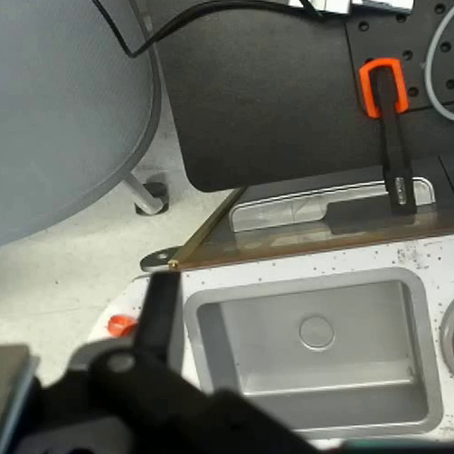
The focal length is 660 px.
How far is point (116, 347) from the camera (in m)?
0.116
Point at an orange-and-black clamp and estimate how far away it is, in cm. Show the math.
Position in the image: (381, 74)
Edge pixels: (377, 59), (411, 213)
Span in pixels = sqrt((411 - 377)**2 + (213 - 59)**2) = 158 px
Physical span ~ 10.7 cm
Distance from the camera = focal length * physical span / span in pixels = 660 * 10.7 / 158 = 44.7 cm
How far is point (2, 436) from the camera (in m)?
0.093
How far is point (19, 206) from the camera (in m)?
0.830
